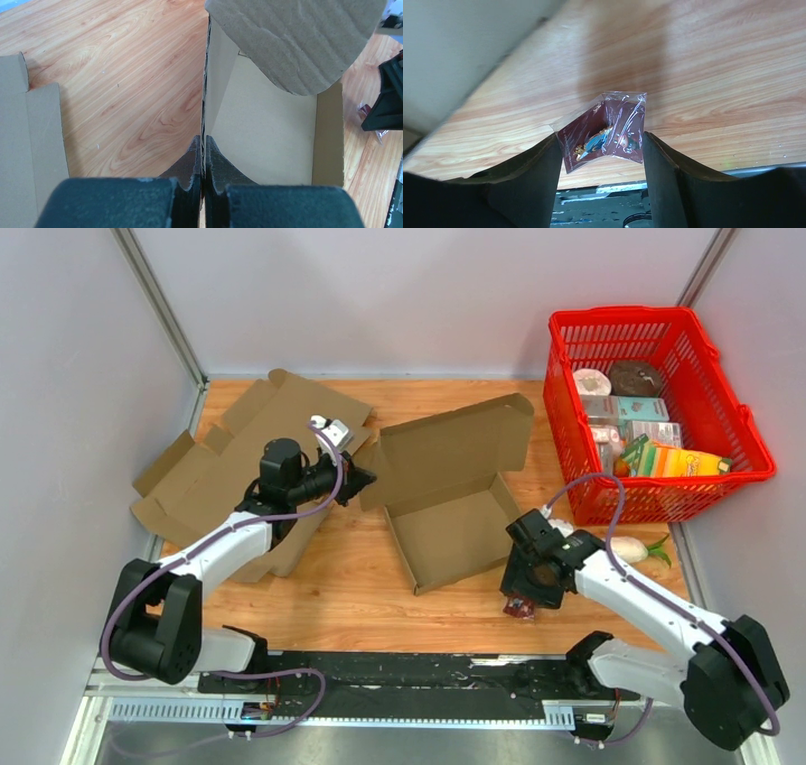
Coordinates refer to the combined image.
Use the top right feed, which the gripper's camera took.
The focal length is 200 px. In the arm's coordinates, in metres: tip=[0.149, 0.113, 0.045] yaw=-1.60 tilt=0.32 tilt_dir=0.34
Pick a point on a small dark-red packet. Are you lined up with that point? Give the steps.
Small dark-red packet: pixel (602, 135)
Going straight down, the gripper lands at: (594, 135)
Error right in the image ≈ 0.006 m
Error up in the image ≈ -0.002 m
Image right, in the arm's axes = (cos(yaw), sin(yaw)) = (cos(-1.60), sin(-1.60)) = (-0.029, -1.000)
Image up, in the arm's axes = (-sin(yaw), cos(yaw)) = (1.000, -0.029)
Move = error right × image right + error up × image up = 0.006 × (-0.029, -1.000) + (-0.002) × (1.000, -0.029) = (-0.002, -0.006) m
New position = tip + move = (0.149, 0.113) + (-0.002, -0.006) = (0.147, 0.107) m
Length of the move = √((-0.002)² + (-0.006)²) = 0.006 m
Lined up (within 0.02 m)? 0.006 < 0.02, so yes
